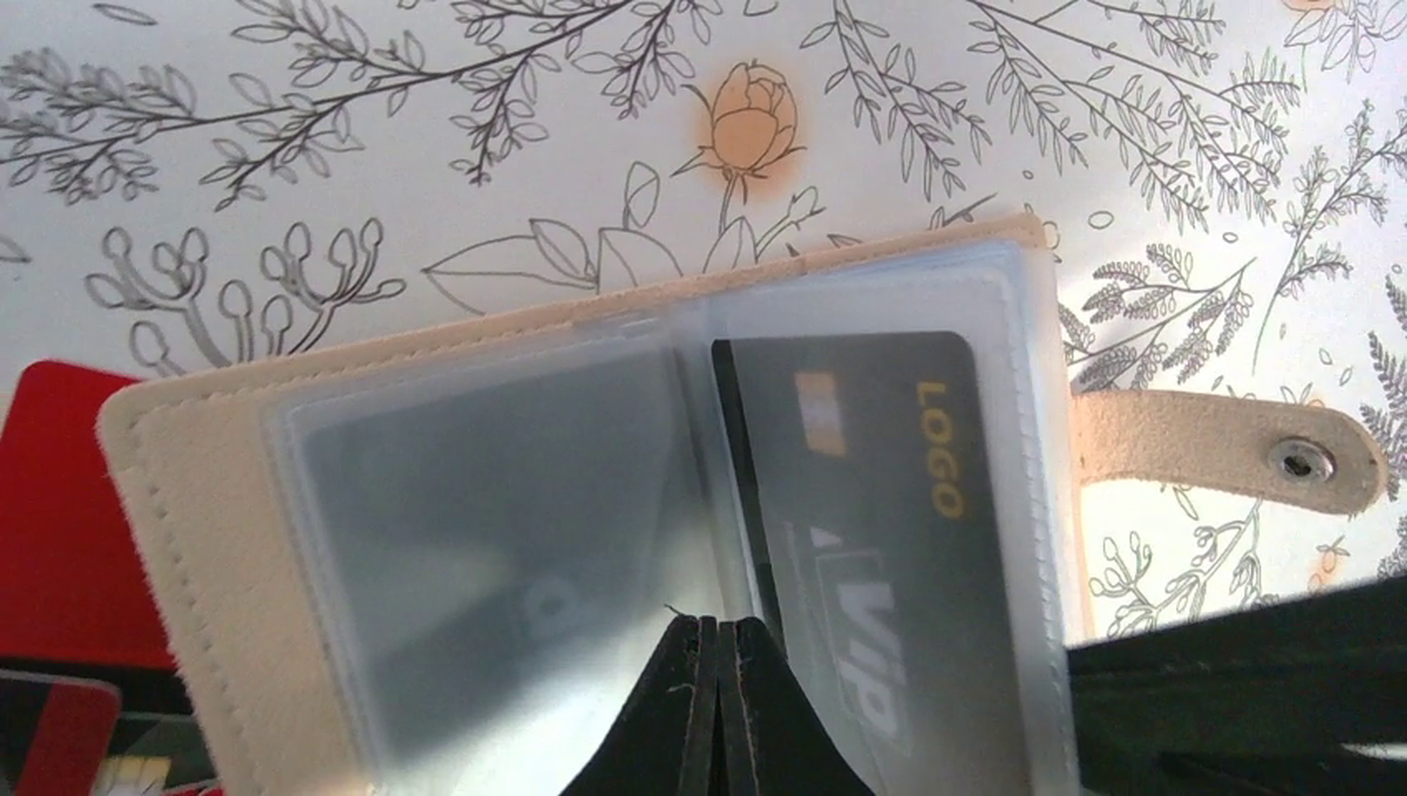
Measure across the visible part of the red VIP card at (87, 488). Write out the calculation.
Actual span ≈ 3.7 cm
Opposite edges: (87, 368), (87, 664)
Span in pixels = 664 - 368 = 296 px
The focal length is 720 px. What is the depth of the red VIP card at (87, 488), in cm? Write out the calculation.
Depth = focal length × actual span / span in pixels = 720 × 3.7 / 296 = 9.0 cm
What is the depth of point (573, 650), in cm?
10.9
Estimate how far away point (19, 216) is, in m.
0.085
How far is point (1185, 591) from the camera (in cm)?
18.1
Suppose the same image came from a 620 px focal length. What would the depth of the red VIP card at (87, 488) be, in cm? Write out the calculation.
Depth = focal length × actual span / span in pixels = 620 × 3.7 / 296 = 7.8 cm
